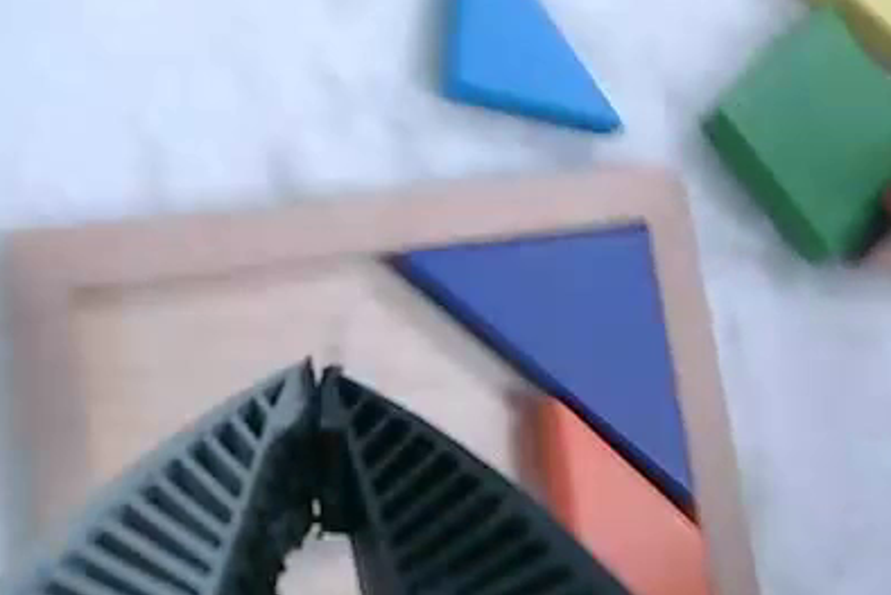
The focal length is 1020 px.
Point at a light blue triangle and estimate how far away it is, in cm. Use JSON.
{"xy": [507, 62], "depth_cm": 18.3}
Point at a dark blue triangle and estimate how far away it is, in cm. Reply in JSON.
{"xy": [564, 304], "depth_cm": 18.1}
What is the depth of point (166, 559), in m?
0.093
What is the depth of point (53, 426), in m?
0.163
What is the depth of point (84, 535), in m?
0.095
